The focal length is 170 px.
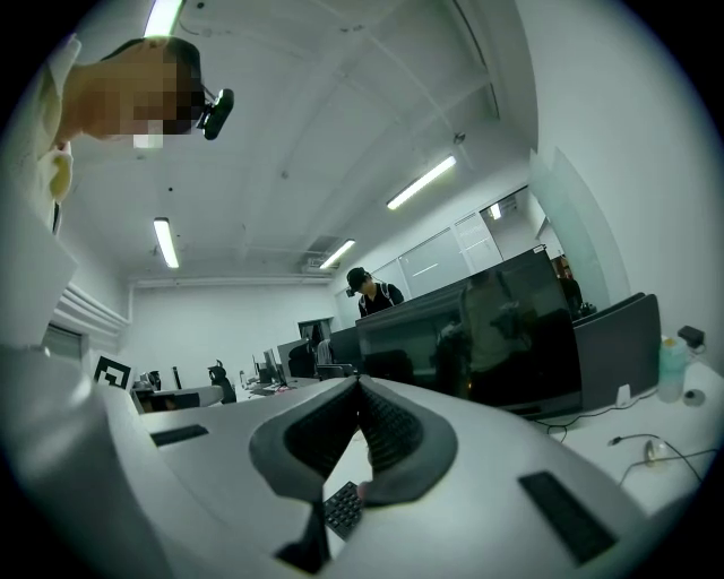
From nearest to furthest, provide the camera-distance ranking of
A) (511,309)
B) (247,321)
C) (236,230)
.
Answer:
1. (511,309)
2. (236,230)
3. (247,321)

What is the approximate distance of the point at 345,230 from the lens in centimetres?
411.1

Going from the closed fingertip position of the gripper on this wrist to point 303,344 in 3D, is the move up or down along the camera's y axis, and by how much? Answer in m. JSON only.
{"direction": "down", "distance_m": 0.237}

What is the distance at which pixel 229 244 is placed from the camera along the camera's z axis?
2907 mm

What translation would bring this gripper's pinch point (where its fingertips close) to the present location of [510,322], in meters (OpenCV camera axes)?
(0.326, 0.009, 0.182)

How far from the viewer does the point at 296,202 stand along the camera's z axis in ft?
8.96

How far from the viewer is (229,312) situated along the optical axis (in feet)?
10.12

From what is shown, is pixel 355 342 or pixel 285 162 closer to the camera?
pixel 355 342

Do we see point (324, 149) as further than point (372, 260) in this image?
No

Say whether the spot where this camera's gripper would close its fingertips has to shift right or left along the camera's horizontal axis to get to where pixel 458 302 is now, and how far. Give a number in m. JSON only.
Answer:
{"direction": "right", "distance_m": 0.247}

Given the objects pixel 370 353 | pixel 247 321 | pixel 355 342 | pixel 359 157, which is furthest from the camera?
pixel 247 321

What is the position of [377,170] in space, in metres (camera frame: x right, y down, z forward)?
(0.285, -2.008, 2.410)

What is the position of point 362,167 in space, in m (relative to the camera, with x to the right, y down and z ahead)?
(0.045, -1.990, 2.339)

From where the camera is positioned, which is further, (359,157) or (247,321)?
(247,321)

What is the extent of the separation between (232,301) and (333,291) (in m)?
2.65

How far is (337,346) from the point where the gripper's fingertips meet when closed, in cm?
126.3

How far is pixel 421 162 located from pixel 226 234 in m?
3.78

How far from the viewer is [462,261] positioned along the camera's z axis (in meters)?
2.44

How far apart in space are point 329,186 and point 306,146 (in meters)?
0.88

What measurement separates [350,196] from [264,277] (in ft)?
8.29

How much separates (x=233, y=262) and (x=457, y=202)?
4640mm

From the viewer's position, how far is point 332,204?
9.776ft

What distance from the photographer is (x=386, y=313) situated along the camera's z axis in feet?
1.77

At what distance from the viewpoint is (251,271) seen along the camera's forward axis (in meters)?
3.58

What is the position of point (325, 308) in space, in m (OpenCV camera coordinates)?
(-0.983, 0.419, 4.788)

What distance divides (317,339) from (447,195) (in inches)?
178.53

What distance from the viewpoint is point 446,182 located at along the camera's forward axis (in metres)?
2.45
